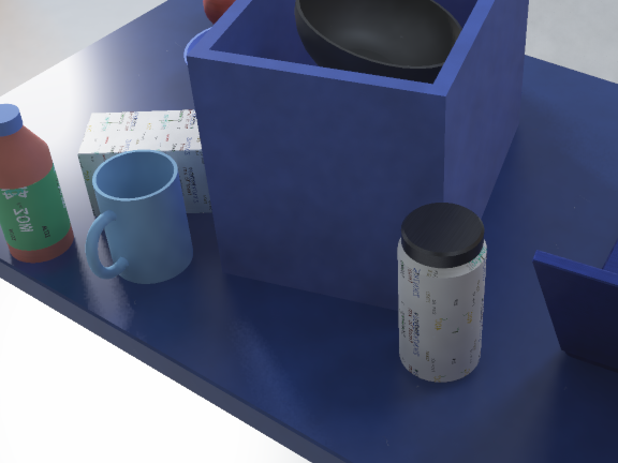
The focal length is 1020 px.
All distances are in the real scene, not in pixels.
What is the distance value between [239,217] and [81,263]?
0.171m

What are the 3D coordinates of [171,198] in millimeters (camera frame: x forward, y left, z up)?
(860, 115, 27)

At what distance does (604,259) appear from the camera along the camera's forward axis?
2.898 feet

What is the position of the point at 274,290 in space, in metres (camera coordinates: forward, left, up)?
(0.883, 0.030, -0.051)

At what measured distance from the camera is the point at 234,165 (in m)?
0.817

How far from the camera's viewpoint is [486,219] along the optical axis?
93.6 cm

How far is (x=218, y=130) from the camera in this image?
0.799 metres

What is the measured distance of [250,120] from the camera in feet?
2.559

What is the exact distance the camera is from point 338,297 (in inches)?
34.26

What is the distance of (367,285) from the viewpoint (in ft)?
2.781

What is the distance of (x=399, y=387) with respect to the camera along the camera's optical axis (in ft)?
2.591

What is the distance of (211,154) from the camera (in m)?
0.818

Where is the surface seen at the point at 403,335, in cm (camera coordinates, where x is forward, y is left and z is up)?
(77.6, -7.3, -8.0)

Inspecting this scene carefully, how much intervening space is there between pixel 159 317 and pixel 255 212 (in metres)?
0.124
